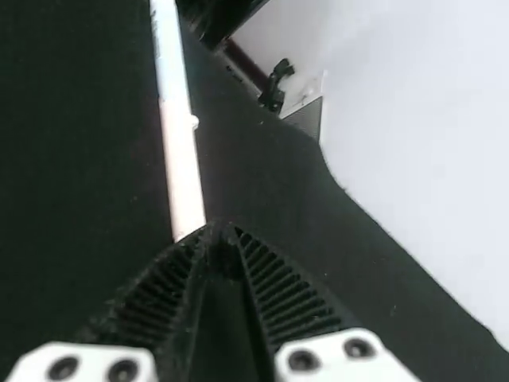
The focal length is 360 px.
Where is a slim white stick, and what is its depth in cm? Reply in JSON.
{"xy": [176, 119], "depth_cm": 14.8}
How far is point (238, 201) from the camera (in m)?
0.160
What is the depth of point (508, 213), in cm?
55.5
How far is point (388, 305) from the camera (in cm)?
21.3
